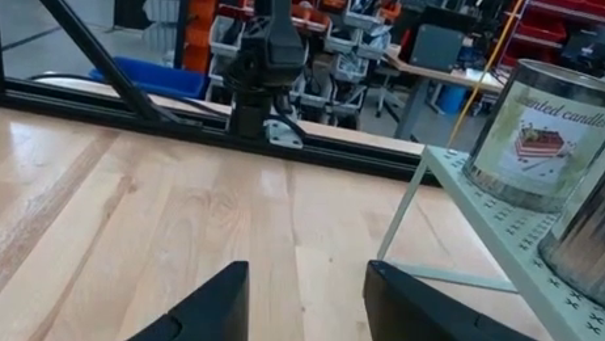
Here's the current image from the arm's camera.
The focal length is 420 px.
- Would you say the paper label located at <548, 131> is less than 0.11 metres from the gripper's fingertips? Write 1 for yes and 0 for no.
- 0
